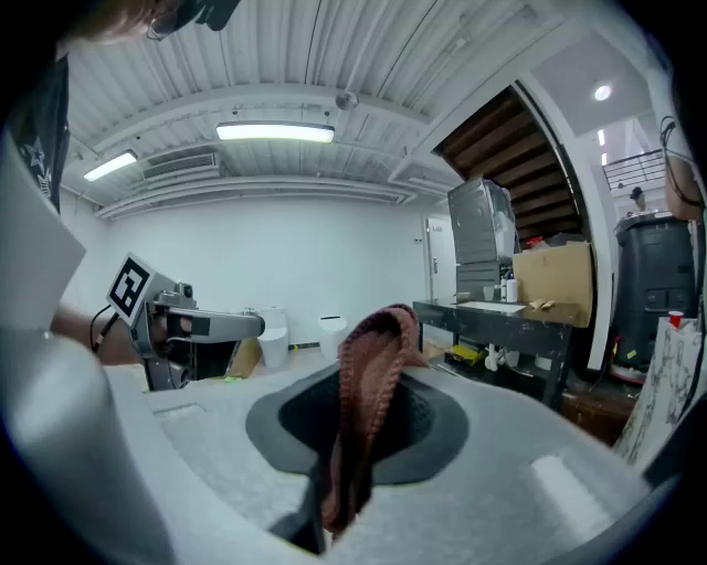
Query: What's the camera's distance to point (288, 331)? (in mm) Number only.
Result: 2475
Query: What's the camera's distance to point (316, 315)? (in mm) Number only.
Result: 2620
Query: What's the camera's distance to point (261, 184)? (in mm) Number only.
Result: 2106
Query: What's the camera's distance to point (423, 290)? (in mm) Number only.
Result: 3299
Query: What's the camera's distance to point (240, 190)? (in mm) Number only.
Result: 2238
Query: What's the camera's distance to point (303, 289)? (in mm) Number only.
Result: 2572
